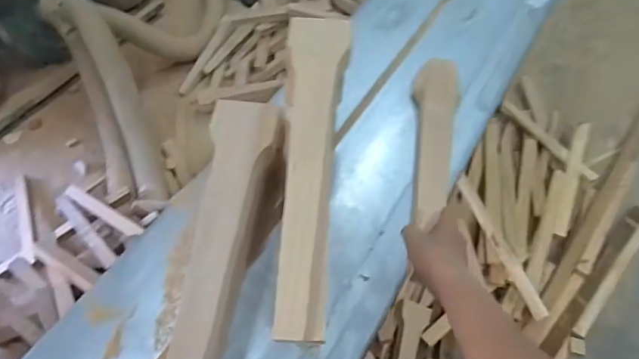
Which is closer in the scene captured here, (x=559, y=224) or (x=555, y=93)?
(x=559, y=224)

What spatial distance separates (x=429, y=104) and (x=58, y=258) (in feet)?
4.134

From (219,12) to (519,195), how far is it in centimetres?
158.3

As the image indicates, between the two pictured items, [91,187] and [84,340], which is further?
[91,187]

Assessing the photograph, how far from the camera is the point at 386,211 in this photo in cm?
73.3

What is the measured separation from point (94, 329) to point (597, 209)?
5.516 ft

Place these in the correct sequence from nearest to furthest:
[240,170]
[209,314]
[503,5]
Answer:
[209,314], [240,170], [503,5]

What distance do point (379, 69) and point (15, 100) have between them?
1.650m

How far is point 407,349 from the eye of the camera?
1.356m

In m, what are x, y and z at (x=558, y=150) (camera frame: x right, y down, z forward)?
(0.923, -0.111, 1.769)

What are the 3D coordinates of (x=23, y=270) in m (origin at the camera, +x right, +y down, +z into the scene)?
(-0.891, 0.273, 1.366)

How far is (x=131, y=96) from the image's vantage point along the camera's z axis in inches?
69.43

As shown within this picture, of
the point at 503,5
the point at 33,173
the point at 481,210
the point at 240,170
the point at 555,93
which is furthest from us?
the point at 555,93

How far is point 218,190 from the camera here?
1.945 ft

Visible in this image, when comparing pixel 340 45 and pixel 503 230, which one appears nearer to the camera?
pixel 340 45

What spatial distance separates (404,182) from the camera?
77.3 cm

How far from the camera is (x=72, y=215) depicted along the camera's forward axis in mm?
1554

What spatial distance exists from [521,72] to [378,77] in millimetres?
1355

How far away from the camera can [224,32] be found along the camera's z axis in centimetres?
201.5

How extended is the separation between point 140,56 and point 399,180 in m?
1.697

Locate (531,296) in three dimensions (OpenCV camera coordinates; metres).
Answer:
(0.633, 0.349, 1.363)

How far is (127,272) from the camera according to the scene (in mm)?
649

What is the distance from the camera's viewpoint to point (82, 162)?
1758 millimetres
